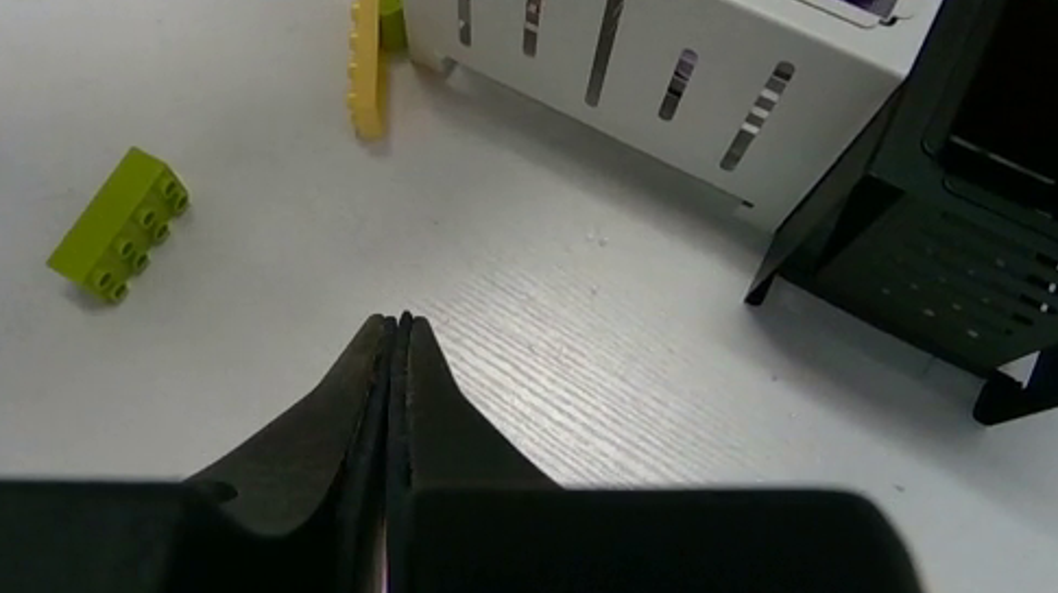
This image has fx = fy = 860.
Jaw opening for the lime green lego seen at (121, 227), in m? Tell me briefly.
For the lime green lego seen at (121, 227), the width is 0.032 m.
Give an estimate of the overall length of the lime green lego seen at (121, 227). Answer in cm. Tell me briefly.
Tip to tip, the lime green lego seen at (121, 227) measures about 6.2 cm.
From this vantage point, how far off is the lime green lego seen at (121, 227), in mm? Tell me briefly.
From the lens, the lime green lego seen at (121, 227) is about 364 mm away.
